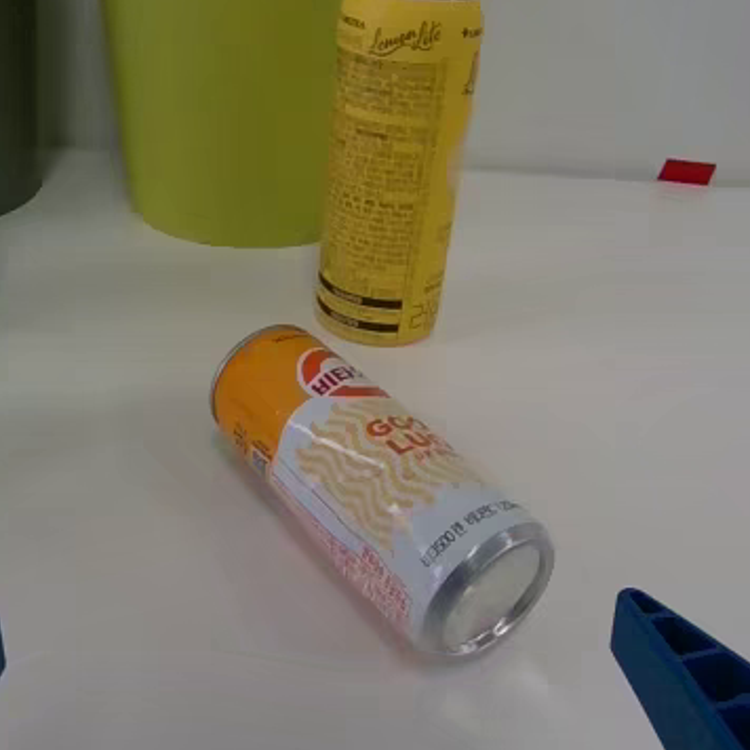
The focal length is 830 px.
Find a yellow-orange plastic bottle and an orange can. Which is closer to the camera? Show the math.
Yellow-orange plastic bottle: pixel (407, 41), depth ≈ 33.7 cm
Orange can: pixel (439, 553), depth ≈ 23.2 cm
Comparison: 23.2 < 33.7
Closer: orange can
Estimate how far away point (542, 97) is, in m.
0.638
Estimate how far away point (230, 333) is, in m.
0.420
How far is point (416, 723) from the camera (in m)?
0.238
